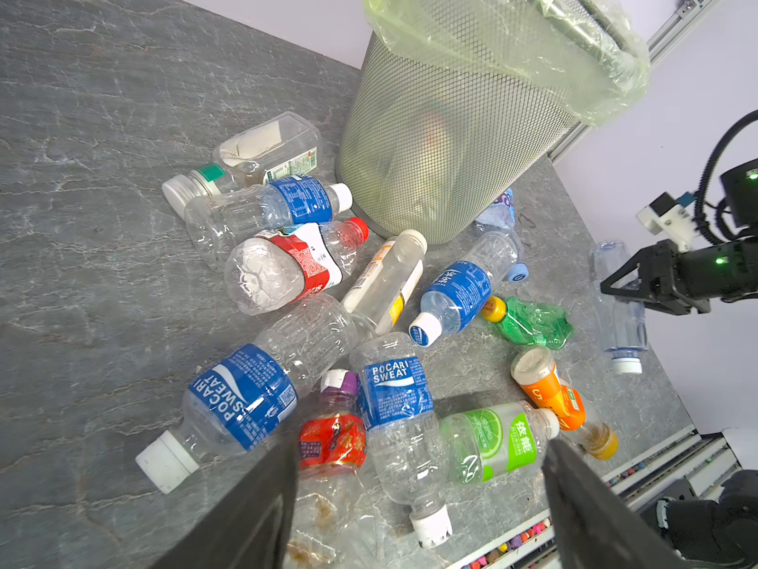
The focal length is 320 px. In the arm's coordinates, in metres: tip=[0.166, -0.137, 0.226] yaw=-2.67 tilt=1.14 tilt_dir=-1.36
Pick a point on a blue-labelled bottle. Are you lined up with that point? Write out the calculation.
Blue-labelled bottle: at (396, 389)
Spot straight below the gripper: (272, 500)
Error right in the image ≈ 0.074 m
Error up in the image ≈ 0.075 m
Image right, in the arm's axes = (cos(yaw), sin(yaw)) = (cos(-2.67), sin(-2.67)) = (-0.891, -0.454)
Image up, in the arm's axes = (-sin(yaw), cos(yaw)) = (0.454, -0.891)
Move = error right × image right + error up × image up = 0.074 × (-0.891, -0.454) + 0.075 × (0.454, -0.891) = (-0.032, -0.100) m
New position = tip + move = (0.166, -0.137) + (-0.032, -0.100) = (0.134, -0.237) m
Distance to move = √((-0.032)² + (-0.100)²) = 0.105 m
Lined up (within 0.02 m)? 0.105 ≥ 0.02, so no
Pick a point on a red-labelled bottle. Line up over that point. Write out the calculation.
Red-labelled bottle: at (334, 439)
Spot straight below the gripper: (272, 500)
Error right in the image ≈ 0.028 m
Error up in the image ≈ 0.036 m
Image right, in the arm's axes = (cos(yaw), sin(yaw)) = (cos(-2.67), sin(-2.67)) = (-0.891, -0.454)
Image up, in the arm's axes = (-sin(yaw), cos(yaw)) = (0.454, -0.891)
Move = error right × image right + error up × image up = 0.028 × (-0.891, -0.454) + 0.036 × (0.454, -0.891) = (-0.009, -0.045) m
New position = tip + move = (0.166, -0.137) + (-0.009, -0.045) = (0.157, -0.182) m
Distance to move = √((-0.009)² + (-0.045)²) = 0.046 m
Lined up before moving (within 0.02 m)? 0.046 ≥ 0.02, so no
